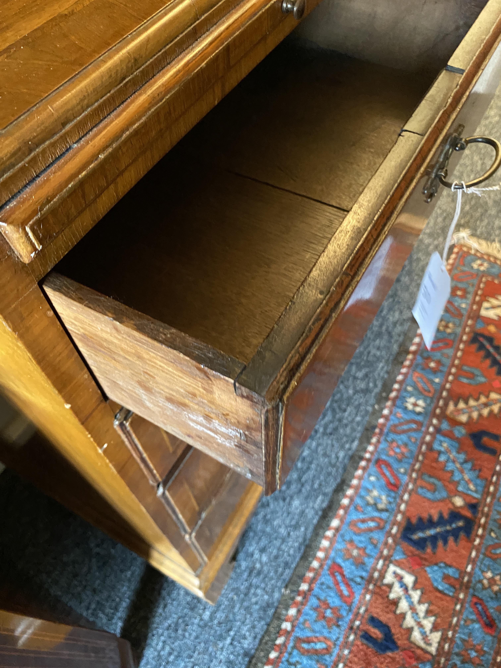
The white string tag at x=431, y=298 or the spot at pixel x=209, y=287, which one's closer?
The spot at pixel x=209, y=287
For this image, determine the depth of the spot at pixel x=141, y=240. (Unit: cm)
35.3 centimetres
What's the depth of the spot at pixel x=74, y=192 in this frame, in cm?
26.3 centimetres
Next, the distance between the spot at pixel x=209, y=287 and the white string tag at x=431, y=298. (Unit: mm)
198 millimetres
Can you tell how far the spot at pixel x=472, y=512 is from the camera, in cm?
60.0 centimetres
